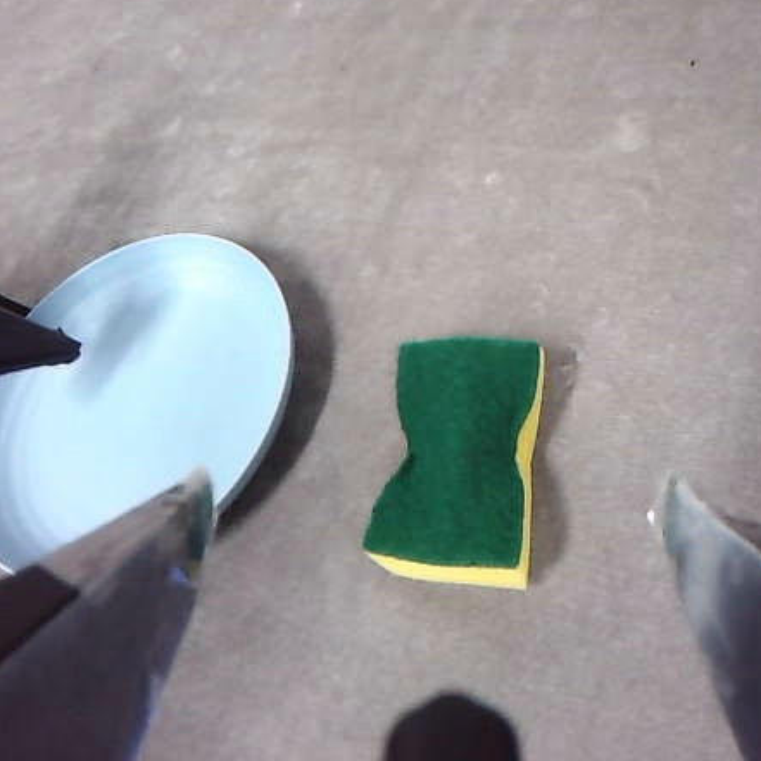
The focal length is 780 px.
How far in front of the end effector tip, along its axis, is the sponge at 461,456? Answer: Something like 16.9 cm.
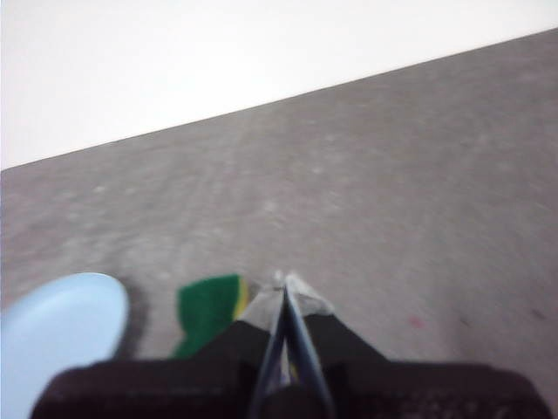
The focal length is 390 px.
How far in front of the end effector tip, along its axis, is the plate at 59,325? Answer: Something like 26.0 cm.
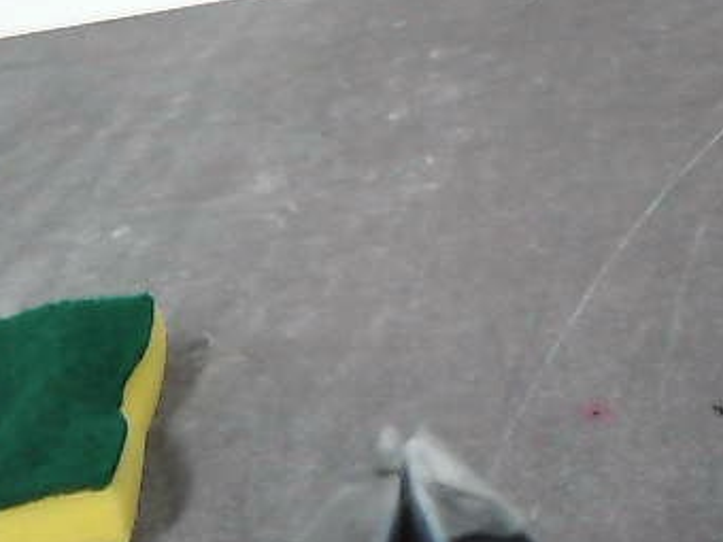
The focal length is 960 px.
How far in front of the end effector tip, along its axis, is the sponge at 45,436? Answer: Something like 14.6 cm.
